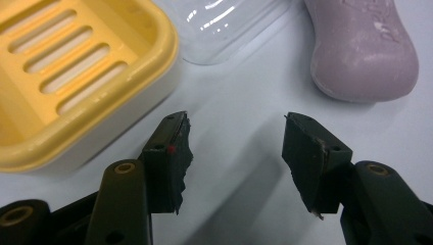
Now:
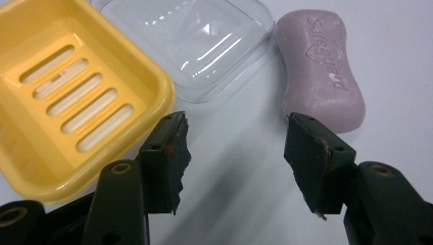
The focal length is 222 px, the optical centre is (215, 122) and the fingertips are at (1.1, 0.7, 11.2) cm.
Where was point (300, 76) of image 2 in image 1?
[336, 26]
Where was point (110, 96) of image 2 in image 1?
[101, 52]
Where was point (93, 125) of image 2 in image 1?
[78, 84]
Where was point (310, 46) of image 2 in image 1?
out of view
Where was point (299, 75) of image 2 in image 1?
[335, 26]
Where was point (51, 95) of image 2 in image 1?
[30, 49]
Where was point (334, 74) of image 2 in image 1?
[381, 23]
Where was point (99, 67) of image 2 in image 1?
[89, 20]
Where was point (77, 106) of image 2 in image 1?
[60, 63]
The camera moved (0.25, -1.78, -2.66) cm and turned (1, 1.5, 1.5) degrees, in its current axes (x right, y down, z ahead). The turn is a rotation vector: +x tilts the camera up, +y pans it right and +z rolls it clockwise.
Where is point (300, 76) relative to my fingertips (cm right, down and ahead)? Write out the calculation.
In image 1: (336, 26)
Lens distortion: small
With the camera's turn undone = (336, 26) rotated by (-1, -1.5, -1.5) degrees = (325, 29)
Disparity in y = 29 - 76 = -47 px
Pixels from centre = 29 - 122 = -93 px
Depth = (focal length × move down - pixels from centre × move ahead) / disparity = (222 × (-1.78) - (-93) × (-2.66)) / (-47) = (-395.16 - 247.38) / (-47) = -642.54 / (-47) = 13.7 cm
Right of the camera = (x - centre x) × depth / focal length = (300 - 215) × 13.7 / 222 = 5.2 cm
Down from the camera = (y - centre y) × depth / focal length = (76 - 122) × 13.7 / 222 = -2.8 cm
Offset = (right, down, depth) - fingertips = (5.2, -2.8, 13.7) - (1.1, 0.7, 11.2) = (4.1, -3.5, 2.5) cm
Between the fingers? no
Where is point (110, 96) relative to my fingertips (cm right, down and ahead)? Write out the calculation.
In image 1: (101, 52)
Lens distortion: small
With the camera's turn undone = (101, 52) rotated by (-1, -1.5, -1.5) degrees = (92, 58)
Disparity in y = 58 - 96 = -38 px
Pixels from centre = 58 - 122 = -64 px
Depth = (focal length × move down - pixels from centre × move ahead) / disparity = (222 × (-1.78) - (-64) × (-2.66)) / (-38) = (-395.16 - 170.24) / (-38) = -565.4 / (-38) = 14.9 cm
Right of the camera = (x - centre x) × depth / focal length = (110 - 215) × 14.9 / 222 = -7.0 cm
Down from the camera = (y - centre y) × depth / focal length = (96 - 122) × 14.9 / 222 = -1.7 cm
Offset = (right, down, depth) - fingertips = (-7.0, -1.7, 14.9) - (1.1, 0.7, 11.2) = (-8.1, -2.4, 3.7) cm
Between the fingers? no
